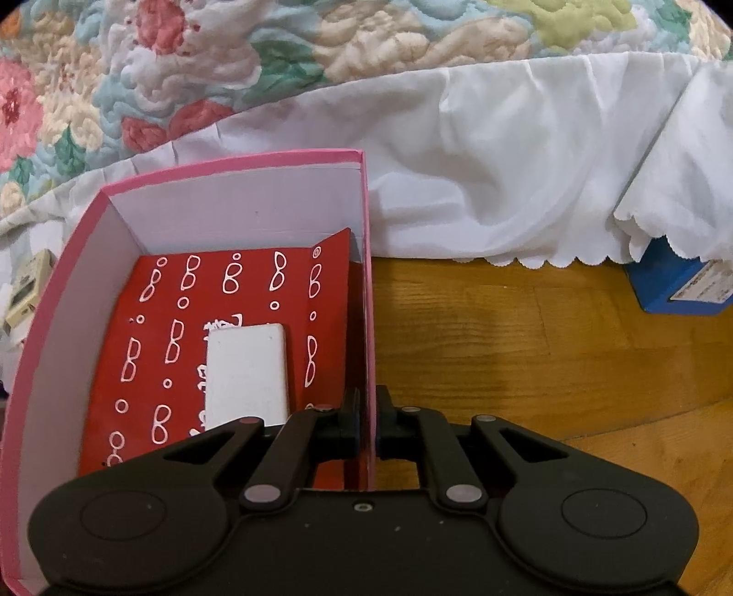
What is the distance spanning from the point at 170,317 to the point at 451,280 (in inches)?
9.26

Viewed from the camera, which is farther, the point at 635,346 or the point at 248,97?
the point at 635,346

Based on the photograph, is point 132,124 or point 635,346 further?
point 635,346

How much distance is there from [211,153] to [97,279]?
0.436 ft

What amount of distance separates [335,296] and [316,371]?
0.052 metres

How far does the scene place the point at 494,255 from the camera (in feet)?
0.880

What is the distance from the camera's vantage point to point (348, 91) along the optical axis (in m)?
0.186

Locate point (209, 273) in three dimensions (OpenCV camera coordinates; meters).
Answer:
(-0.122, -0.035, 0.253)

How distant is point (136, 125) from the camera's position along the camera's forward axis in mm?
192

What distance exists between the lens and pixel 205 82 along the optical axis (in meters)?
0.164

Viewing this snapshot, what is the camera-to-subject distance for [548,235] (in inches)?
9.63

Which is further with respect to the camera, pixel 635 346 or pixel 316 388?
pixel 635 346

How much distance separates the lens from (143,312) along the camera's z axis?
23.1 centimetres

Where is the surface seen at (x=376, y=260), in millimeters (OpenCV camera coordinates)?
(13, -52, 304)

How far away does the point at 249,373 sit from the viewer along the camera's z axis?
0.205 meters

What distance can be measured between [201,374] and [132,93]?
0.695 ft

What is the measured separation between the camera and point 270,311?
0.795 feet
